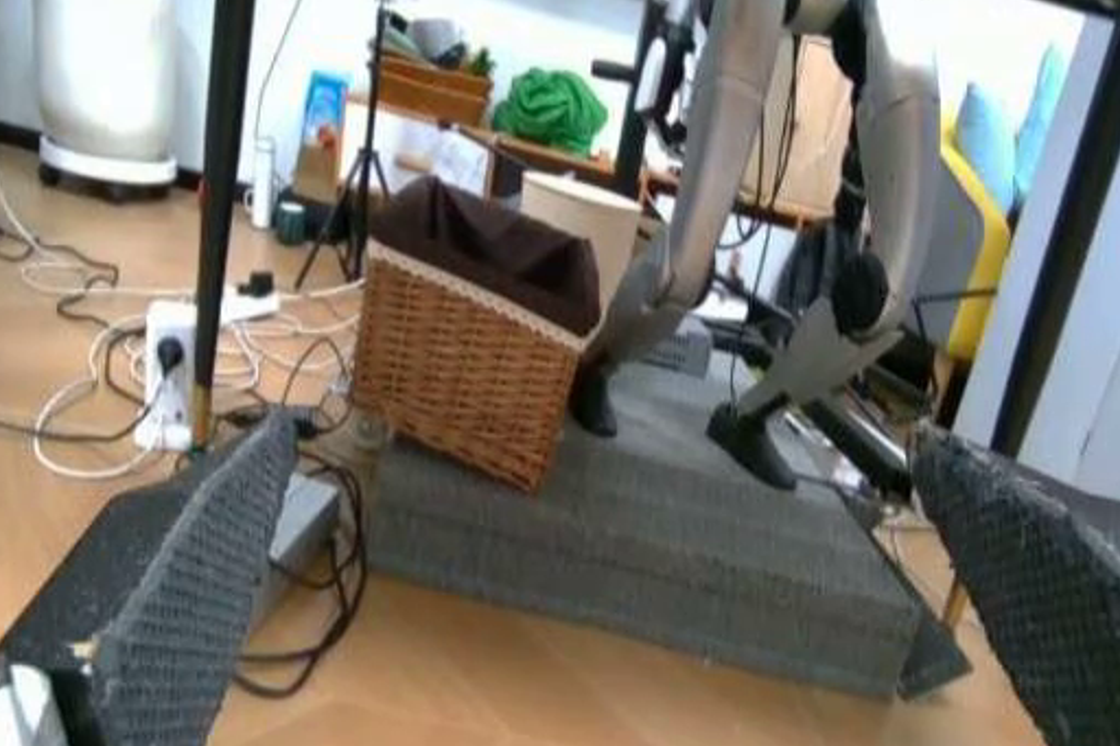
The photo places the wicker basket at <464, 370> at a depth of 37.8 inches.
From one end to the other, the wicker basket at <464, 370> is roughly 11.2 inches.
